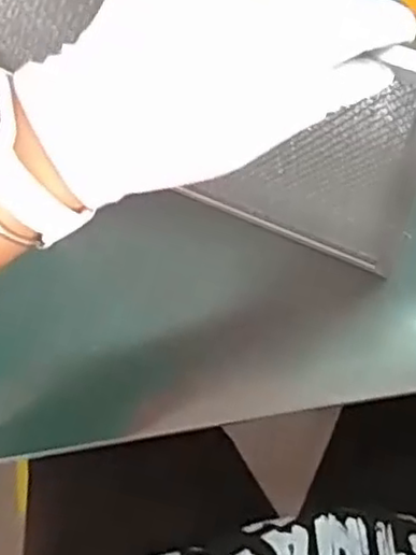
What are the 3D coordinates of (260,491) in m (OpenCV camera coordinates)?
(0.055, 0.208, 0.745)

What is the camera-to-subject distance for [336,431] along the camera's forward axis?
0.735 meters

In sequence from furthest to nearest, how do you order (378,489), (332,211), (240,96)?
(378,489)
(332,211)
(240,96)

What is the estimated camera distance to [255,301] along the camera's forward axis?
22.32 inches

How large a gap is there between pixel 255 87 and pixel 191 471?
0.532 m

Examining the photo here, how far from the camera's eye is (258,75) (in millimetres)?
280

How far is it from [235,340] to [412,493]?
26.4 centimetres

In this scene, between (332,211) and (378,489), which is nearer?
(332,211)

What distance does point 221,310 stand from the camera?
570mm

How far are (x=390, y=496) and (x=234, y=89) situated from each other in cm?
53.2

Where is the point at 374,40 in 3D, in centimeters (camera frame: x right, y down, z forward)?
(6.7, -9.5, 27.1)

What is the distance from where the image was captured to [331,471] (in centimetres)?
72.9

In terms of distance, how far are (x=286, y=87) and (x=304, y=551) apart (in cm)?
21.5

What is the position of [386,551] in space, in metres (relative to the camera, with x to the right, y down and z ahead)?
(0.084, 0.125, 0.346)

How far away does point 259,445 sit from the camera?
749 mm

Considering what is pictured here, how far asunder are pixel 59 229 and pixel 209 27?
0.100 meters

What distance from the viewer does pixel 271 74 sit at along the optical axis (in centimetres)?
27.8

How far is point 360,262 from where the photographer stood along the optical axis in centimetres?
52.4

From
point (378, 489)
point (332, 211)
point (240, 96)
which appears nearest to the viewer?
point (240, 96)

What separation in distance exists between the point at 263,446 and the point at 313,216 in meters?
0.333

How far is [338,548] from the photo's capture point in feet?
1.154

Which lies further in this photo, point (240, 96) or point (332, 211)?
point (332, 211)
